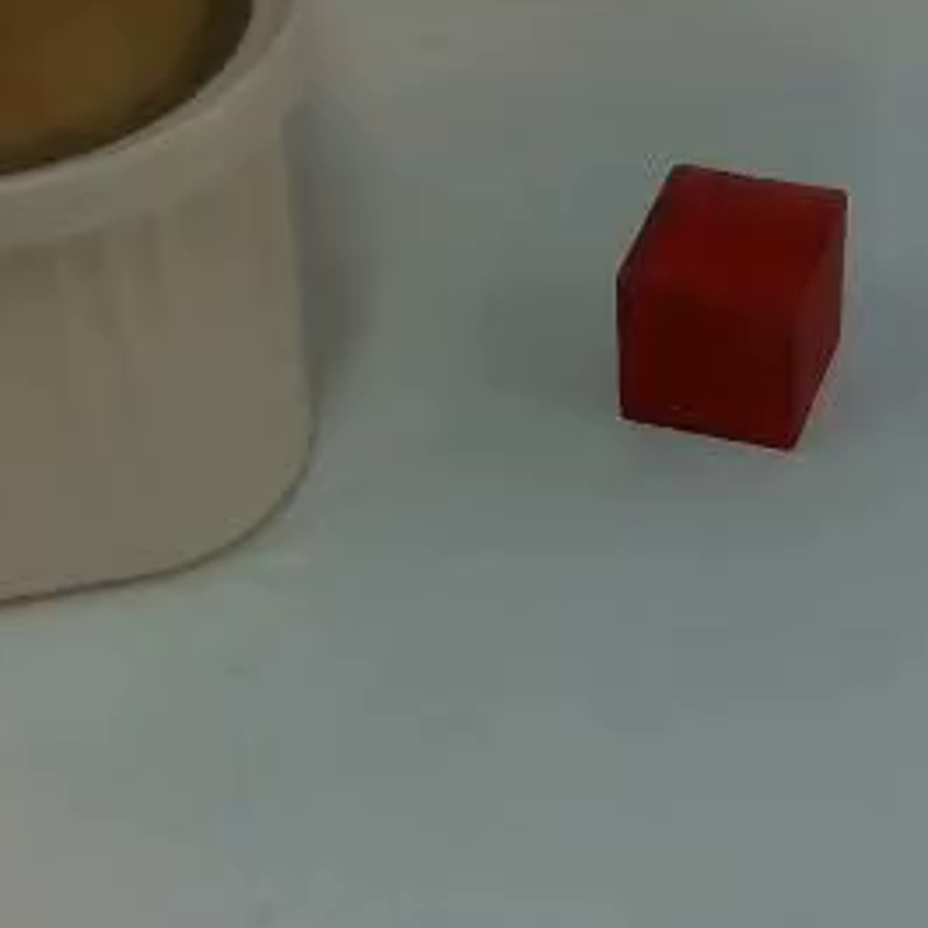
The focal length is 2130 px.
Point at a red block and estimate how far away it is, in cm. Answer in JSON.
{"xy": [737, 274], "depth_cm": 54.6}
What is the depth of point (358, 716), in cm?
51.3
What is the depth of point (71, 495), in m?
0.511
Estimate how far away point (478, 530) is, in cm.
55.5
